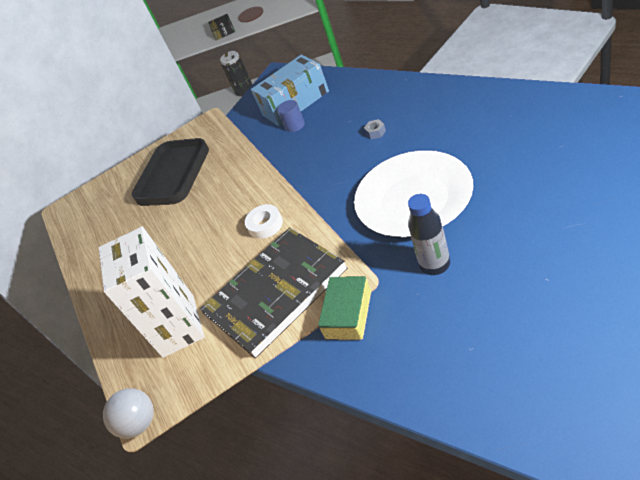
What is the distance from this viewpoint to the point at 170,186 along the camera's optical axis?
1248 millimetres

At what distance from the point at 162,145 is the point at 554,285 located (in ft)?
2.744

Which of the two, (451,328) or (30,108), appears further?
(30,108)

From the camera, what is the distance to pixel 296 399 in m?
1.825

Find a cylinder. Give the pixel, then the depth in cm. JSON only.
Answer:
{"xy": [291, 115], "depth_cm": 122.8}

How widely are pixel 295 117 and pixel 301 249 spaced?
1.112 feet

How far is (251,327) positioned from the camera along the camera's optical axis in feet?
3.064

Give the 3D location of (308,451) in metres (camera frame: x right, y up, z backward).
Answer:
(-0.031, -0.566, -1.709)

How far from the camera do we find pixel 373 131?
3.794 feet

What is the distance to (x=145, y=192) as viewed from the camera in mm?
1260

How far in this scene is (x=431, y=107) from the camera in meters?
1.180

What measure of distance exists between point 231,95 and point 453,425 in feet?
6.153

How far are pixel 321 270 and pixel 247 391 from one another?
3.386ft

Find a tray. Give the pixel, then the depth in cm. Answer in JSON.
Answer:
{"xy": [170, 172], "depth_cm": 128.0}

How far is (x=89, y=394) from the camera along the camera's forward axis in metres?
2.064

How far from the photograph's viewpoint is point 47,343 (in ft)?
7.470

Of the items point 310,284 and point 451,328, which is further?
point 310,284

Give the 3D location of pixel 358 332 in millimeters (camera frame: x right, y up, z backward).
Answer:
(53, -126, -871)

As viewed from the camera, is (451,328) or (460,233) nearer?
(451,328)
